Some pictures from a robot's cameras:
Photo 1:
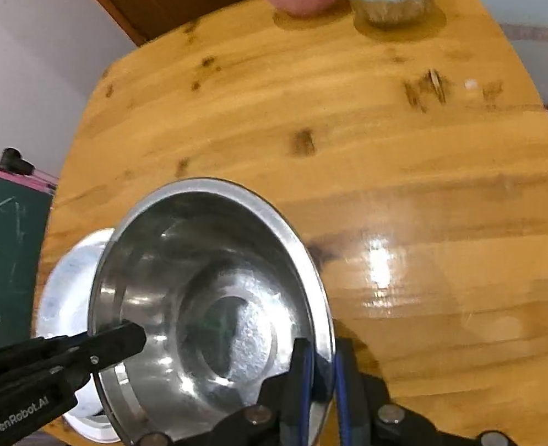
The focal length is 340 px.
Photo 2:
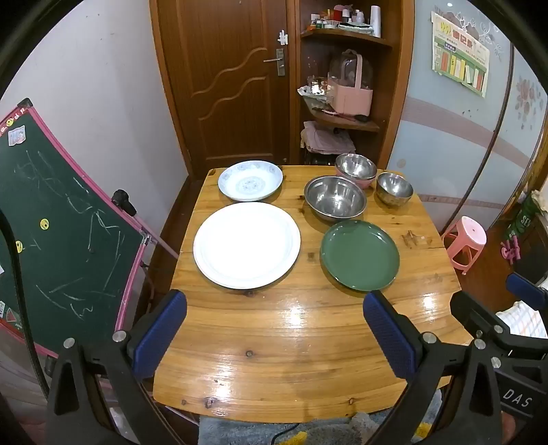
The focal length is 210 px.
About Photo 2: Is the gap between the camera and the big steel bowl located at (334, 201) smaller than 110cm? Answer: Yes.
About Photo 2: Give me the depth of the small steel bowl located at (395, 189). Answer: 51.0cm.
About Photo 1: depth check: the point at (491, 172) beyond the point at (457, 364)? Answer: Yes.
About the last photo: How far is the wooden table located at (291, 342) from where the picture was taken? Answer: 32.2cm.
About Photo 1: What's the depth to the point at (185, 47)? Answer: 47.9cm.
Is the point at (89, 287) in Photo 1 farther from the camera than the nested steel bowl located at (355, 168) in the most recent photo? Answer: No.
